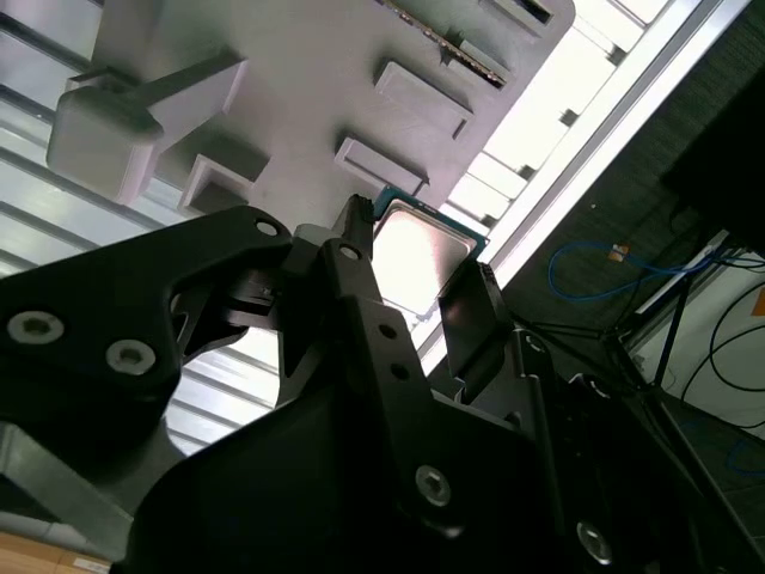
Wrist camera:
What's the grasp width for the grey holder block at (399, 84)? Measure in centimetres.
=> 1.7
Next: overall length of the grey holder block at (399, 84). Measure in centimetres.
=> 5.5
